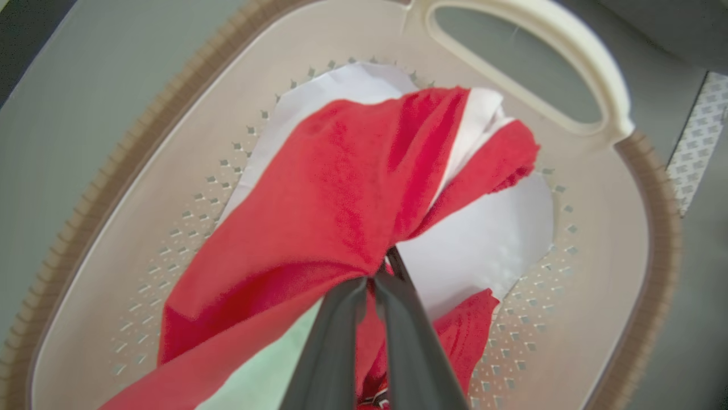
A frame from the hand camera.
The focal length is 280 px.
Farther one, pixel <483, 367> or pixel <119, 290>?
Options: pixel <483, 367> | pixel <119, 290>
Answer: pixel <483, 367>
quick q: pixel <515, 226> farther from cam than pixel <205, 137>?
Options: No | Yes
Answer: Yes
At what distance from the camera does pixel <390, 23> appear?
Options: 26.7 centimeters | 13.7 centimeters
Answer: 13.7 centimeters
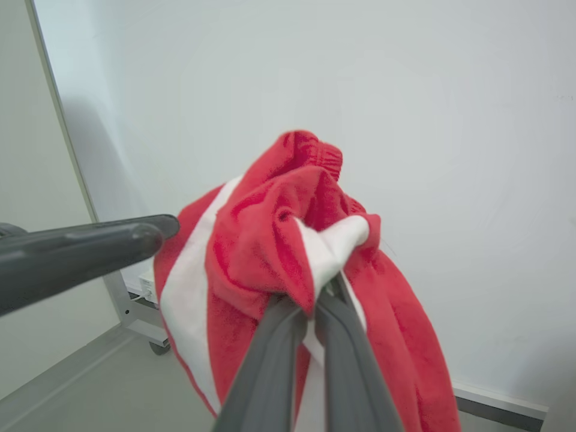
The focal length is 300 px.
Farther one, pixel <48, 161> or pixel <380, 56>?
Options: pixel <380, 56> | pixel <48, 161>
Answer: pixel <48, 161>
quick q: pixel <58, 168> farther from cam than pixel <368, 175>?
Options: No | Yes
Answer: Yes
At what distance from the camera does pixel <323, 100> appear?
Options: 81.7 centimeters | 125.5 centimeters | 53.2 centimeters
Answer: 53.2 centimeters
